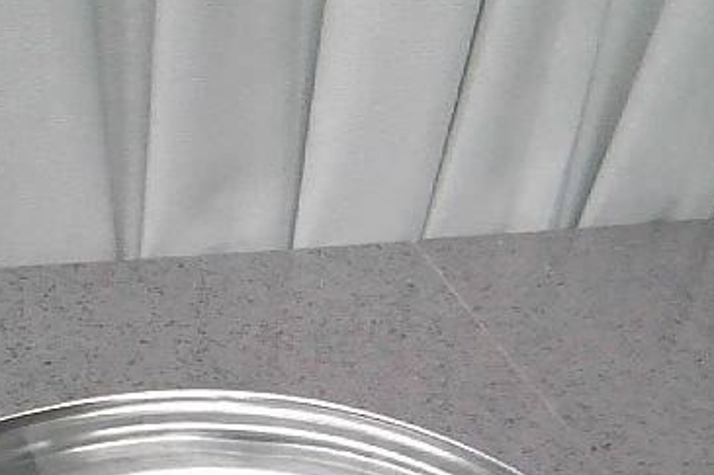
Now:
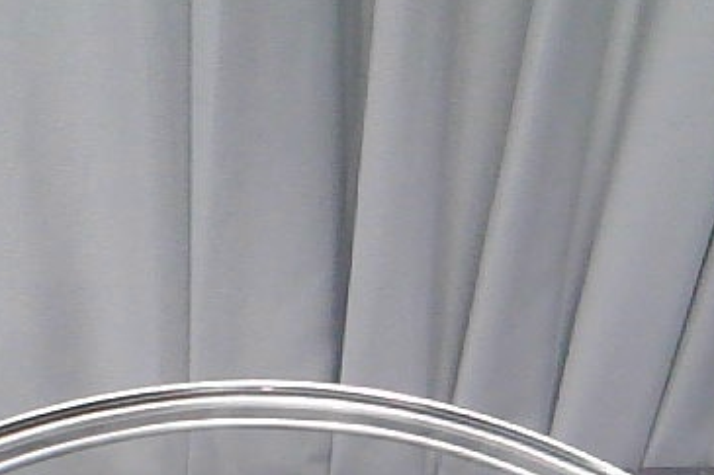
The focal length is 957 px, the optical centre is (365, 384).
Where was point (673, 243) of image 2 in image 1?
out of view
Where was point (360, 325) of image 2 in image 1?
out of view
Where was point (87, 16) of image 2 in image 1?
out of view
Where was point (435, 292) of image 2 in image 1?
out of view
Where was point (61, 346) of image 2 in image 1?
out of view
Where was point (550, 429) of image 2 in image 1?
[298, 186]
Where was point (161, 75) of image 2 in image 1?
out of view
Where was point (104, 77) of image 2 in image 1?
out of view
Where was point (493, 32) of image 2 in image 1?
out of view
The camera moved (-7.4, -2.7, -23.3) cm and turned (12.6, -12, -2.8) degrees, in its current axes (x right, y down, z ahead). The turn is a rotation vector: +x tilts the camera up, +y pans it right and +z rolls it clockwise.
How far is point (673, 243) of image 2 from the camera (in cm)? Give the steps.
Same point in image 1: out of view, so can't triangulate
Depth by eye ≈ 75.1 cm
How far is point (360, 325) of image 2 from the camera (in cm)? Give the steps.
Same point in image 1: out of view, so can't triangulate
Depth by eye ≈ 72.2 cm
